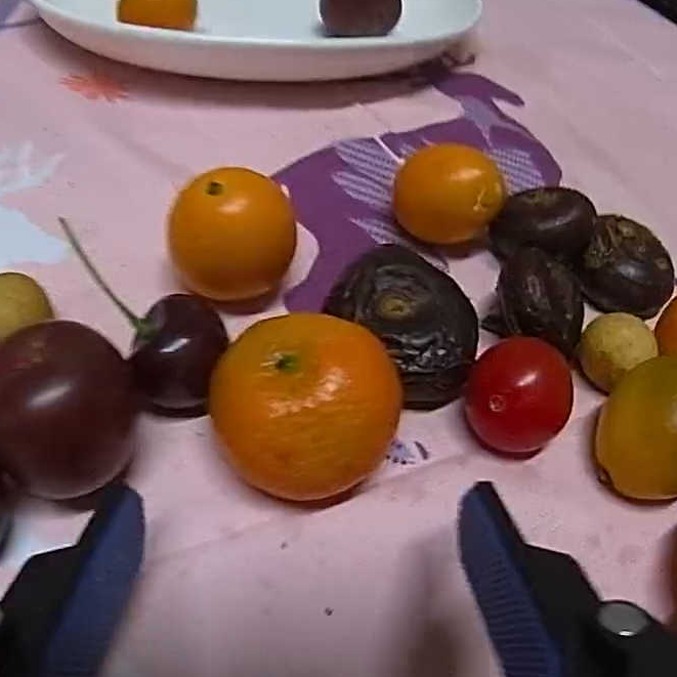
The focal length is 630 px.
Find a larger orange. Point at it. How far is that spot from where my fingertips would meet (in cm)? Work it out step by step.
Where the fingertips would meet: at (299, 503), depth ~ 13.1 cm
Larger orange: at (306, 388), depth ~ 13.0 cm
Ahead = object depth - fingertip depth = 13.0 - 13.1 = -0.1 cm
Right of the fingertips ~ 0.1 cm
Down from the fingertips ~ -2.5 cm
Total distance = sqrt(ahead**2 + right**2 + down**2) = sqrt((-0.1)**2 + 0.1**2 + (-2.5)**2) = 2.5 cm
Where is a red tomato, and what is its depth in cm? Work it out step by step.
Position in the image: (516, 397)
Edges: (500, 452), (538, 340)
Size in pixels = sqrt((538 - 500)**2 + (452 - 340)**2) = 118 px
Real size ~ 3.0 cm
Depth = focal length * real size / size in pixels = 630 * 3.0 / 118 = 16.0 cm
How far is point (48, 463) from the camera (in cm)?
12.3
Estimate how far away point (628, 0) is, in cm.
45.2
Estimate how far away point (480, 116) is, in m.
0.273
